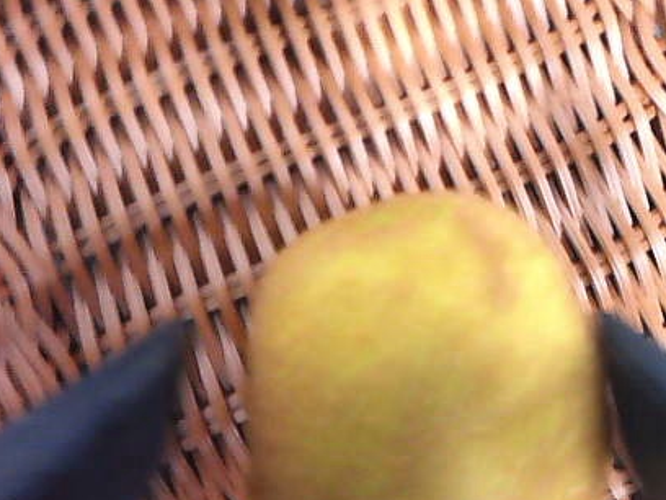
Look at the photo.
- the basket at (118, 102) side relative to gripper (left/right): Left.
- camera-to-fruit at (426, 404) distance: 10 centimetres.
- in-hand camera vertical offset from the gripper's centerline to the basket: 3 centimetres up.
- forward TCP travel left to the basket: 4 centimetres.
